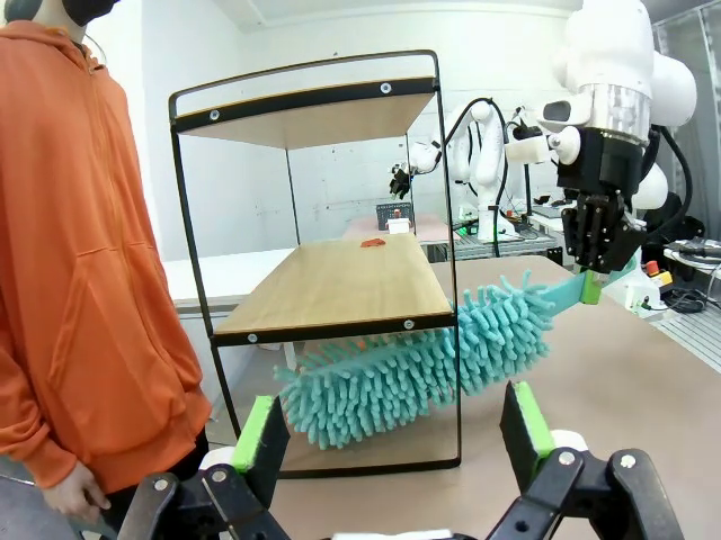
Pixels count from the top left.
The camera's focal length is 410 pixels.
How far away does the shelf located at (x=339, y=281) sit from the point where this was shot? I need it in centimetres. 43.3 centimetres
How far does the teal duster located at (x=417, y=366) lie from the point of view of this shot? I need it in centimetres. 37.5 centimetres
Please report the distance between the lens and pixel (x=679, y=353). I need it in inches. 18.3 inches
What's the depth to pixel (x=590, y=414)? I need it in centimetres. 39.2 centimetres
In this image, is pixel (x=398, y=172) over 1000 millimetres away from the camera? Yep
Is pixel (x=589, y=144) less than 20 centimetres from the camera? Nope
